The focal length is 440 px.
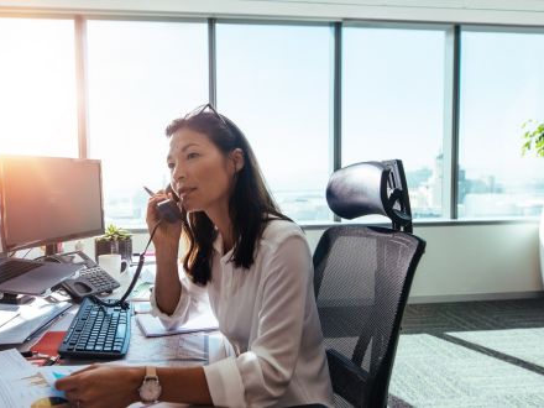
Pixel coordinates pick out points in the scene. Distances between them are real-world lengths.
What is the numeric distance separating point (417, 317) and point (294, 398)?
9.02 feet

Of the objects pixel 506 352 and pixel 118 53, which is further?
pixel 118 53

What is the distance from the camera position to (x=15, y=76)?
3.38 m

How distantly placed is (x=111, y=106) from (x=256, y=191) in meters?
2.80

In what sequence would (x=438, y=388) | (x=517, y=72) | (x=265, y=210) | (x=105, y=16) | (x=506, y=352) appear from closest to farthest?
(x=265, y=210) → (x=438, y=388) → (x=506, y=352) → (x=105, y=16) → (x=517, y=72)

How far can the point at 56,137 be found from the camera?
11.3 feet

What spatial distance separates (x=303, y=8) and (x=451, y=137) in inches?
67.4

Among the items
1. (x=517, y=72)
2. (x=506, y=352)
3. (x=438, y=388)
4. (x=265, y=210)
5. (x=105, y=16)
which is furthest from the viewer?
(x=517, y=72)

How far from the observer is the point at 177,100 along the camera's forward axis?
3.52 m

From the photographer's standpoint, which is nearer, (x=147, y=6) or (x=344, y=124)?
(x=147, y=6)

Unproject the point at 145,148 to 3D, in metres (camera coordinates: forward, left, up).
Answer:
(3.47, 1.03, 0.45)

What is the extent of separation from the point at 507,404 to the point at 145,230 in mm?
2589

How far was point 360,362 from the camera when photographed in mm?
1035

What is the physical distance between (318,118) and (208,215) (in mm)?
2766

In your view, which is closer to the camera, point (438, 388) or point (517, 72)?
point (438, 388)

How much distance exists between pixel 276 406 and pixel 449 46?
12.5 feet

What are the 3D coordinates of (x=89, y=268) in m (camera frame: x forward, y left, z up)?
(1.72, 0.74, -0.26)

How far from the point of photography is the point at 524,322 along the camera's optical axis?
3345mm

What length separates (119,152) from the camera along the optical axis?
3.48 meters

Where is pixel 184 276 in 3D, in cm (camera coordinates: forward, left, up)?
(125, 25, -21)

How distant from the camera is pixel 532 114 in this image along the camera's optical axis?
13.5 ft

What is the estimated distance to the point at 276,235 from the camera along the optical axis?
38.7 inches

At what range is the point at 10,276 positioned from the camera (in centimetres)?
124
